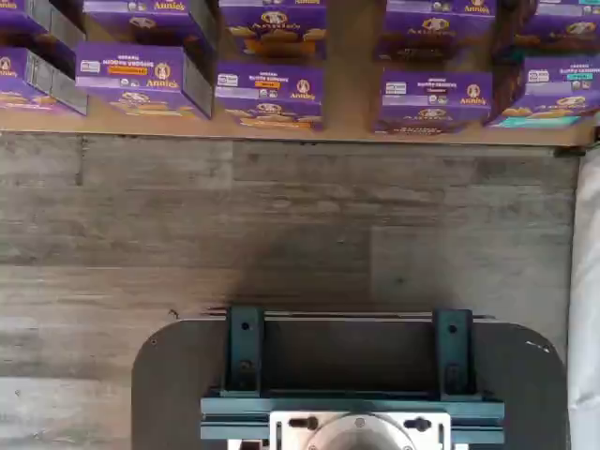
Seen from the camera, the surface at (532,268) lies at a depth of 39.1 in.
A string stretched from the surface at (201,298) to the surface at (61,119) would measure 15.1 in.
Between the surface at (54,271) and the surface at (17,255), the distance is 2.9 in.
The depth at the surface at (54,271) is 40.2 in.
The camera sees the surface at (17,255) at a depth of 40.3 in.
Looking through the camera, the surface at (201,298) is about 39.9 in away.
